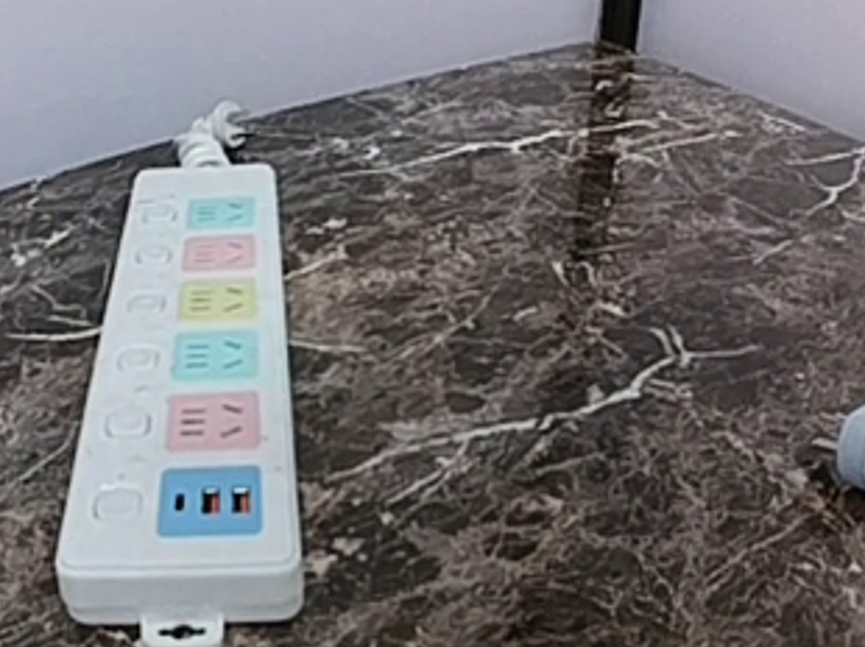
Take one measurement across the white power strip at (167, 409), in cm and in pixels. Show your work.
Real size ≈ 7.7 cm
Edge pixels: (85, 409), (288, 409)
Size in the image = 288 − 85 = 203 px
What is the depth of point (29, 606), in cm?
31.4
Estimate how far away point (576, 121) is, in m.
0.675
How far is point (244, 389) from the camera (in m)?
0.364
